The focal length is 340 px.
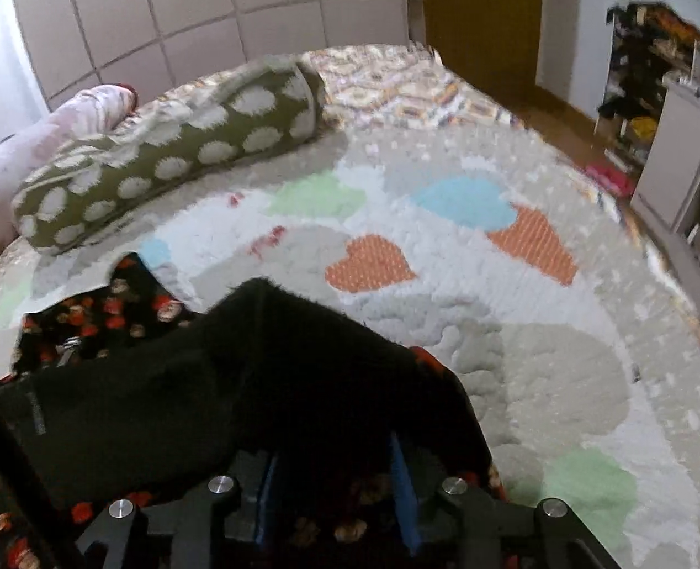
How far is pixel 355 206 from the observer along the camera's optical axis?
293mm

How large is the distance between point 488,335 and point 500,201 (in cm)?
15.4

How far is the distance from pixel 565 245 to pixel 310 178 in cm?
24.8

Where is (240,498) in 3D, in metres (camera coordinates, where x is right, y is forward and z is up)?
(-0.027, 0.069, -0.052)

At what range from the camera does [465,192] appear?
30.2 cm

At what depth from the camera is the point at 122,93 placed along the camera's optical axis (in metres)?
0.785

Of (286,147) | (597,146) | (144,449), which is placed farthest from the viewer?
(597,146)

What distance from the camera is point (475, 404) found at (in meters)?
0.166

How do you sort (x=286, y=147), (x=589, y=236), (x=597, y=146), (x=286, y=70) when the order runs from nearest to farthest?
(x=589, y=236), (x=286, y=70), (x=286, y=147), (x=597, y=146)

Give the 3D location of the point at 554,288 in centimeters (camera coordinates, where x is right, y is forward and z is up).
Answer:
(14.9, 21.5, 0.2)

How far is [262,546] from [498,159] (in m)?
0.403

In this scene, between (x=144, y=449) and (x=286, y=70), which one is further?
(x=286, y=70)

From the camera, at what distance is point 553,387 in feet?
0.544

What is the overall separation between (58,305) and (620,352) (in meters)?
0.454

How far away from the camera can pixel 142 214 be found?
337 millimetres

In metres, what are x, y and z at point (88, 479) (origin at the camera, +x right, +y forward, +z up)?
(-0.124, 0.104, -0.087)

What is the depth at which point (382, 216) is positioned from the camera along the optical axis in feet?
0.923

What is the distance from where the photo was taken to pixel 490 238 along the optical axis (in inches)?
10.02

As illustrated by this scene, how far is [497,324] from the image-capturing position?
0.200 m

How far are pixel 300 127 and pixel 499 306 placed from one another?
28.7cm

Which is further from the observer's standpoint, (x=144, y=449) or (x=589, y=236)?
(x=589, y=236)

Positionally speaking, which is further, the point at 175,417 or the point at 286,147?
the point at 286,147

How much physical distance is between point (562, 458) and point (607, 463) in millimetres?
33
